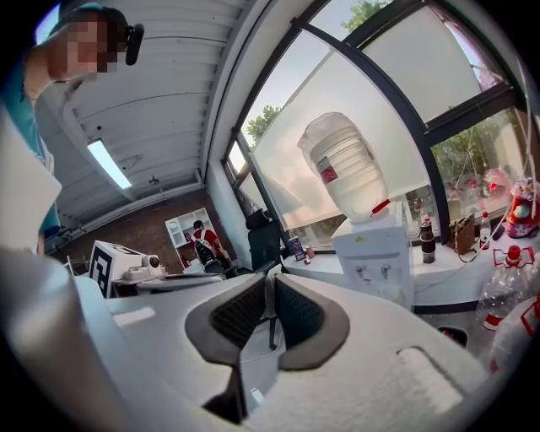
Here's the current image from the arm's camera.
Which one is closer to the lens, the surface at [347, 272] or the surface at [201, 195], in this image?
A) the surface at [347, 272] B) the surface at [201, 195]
A)
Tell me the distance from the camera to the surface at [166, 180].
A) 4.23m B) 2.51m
B)
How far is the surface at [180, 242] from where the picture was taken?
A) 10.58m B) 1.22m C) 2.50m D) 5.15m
C)
